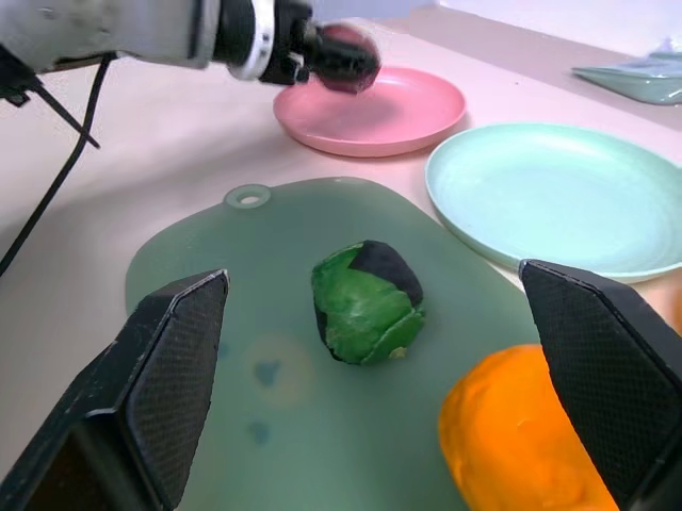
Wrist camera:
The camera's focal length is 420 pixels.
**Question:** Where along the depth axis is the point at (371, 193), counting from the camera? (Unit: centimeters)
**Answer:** About 33.6cm

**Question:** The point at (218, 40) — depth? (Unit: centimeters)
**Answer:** About 27.8cm

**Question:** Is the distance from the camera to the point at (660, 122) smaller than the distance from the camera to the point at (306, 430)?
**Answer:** No

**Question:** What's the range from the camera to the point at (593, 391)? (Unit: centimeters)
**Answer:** About 7.3cm

